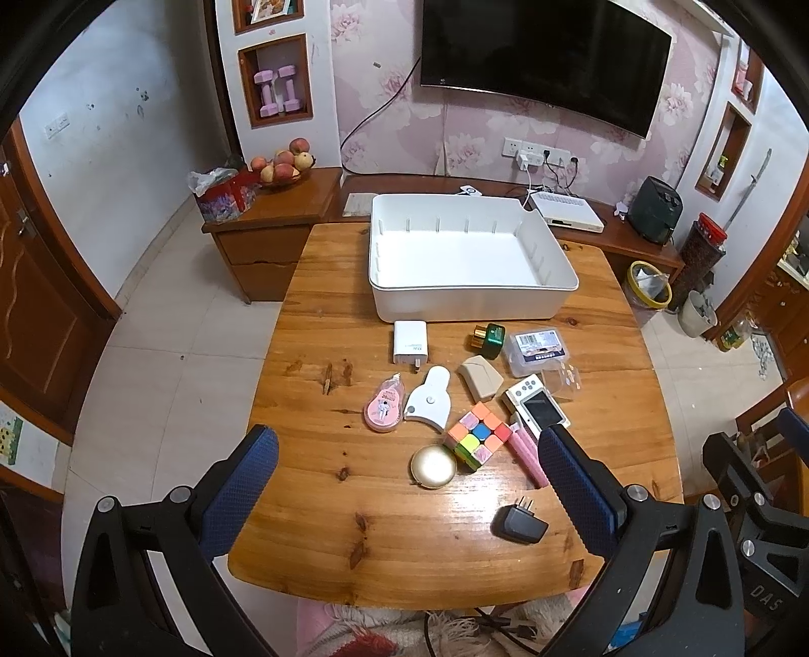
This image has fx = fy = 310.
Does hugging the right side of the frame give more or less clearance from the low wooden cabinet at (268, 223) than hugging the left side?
More.
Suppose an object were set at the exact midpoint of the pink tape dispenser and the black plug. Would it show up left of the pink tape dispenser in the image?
No.
